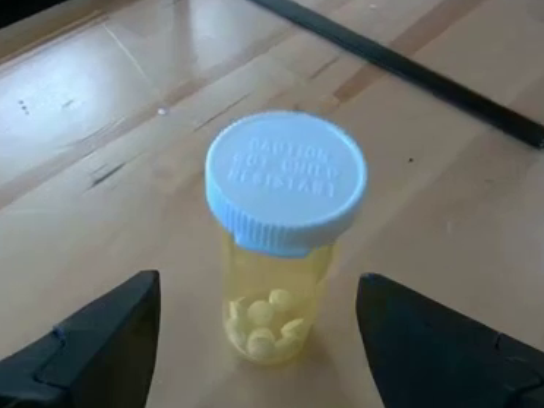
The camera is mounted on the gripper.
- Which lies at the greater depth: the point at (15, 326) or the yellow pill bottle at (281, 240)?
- the point at (15, 326)
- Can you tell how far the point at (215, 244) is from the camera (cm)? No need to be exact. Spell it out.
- fourteen centimetres
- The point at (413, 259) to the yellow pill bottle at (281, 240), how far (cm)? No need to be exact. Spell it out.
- seven centimetres
